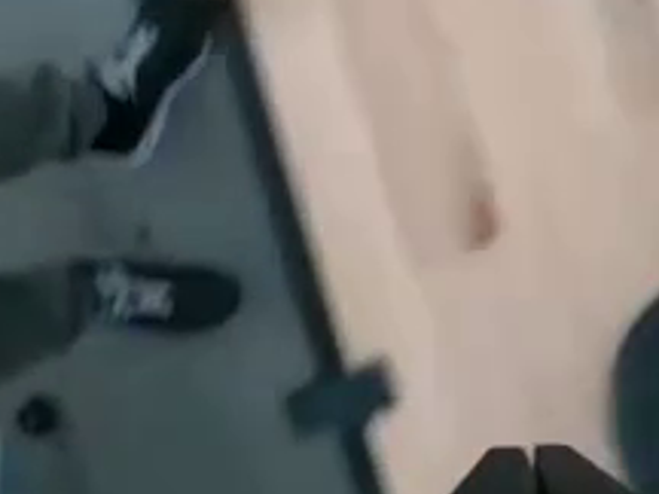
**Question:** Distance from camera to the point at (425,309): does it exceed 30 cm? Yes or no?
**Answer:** yes

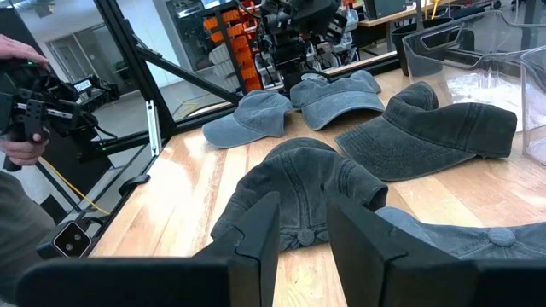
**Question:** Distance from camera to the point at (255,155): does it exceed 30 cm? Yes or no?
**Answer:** yes

